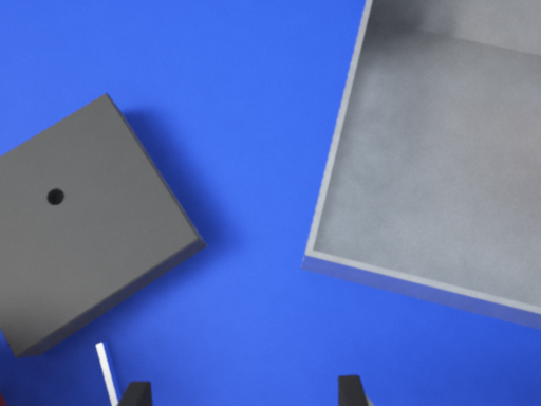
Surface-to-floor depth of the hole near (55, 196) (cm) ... 0.5
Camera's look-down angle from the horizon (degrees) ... 77
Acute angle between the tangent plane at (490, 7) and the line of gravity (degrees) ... 0
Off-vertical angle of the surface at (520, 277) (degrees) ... 90
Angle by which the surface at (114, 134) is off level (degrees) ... 0
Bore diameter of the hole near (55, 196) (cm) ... 0.6
